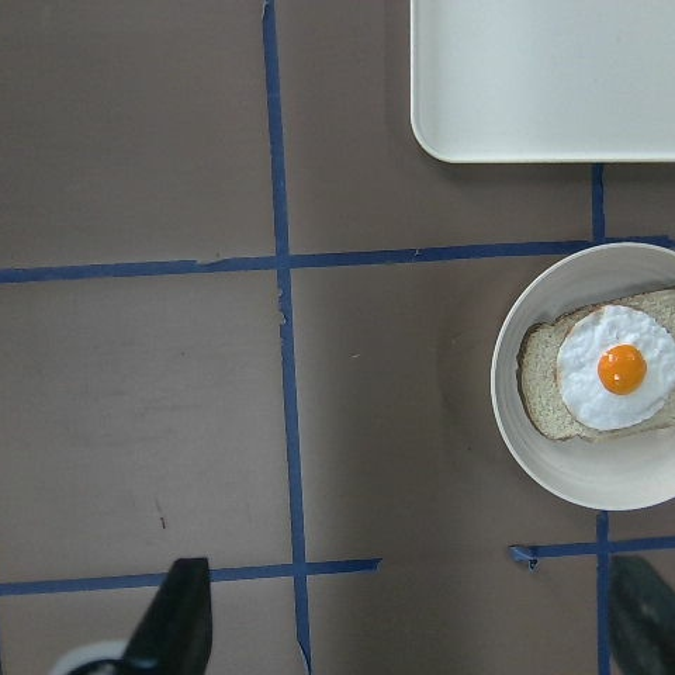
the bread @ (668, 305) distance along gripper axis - 33.2 cm
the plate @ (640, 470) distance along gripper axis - 33.7 cm
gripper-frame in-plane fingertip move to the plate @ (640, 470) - right 20.7 cm, then down 8.2 cm
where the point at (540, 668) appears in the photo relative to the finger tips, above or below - below
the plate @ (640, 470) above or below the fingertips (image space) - above
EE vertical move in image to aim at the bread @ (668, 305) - up
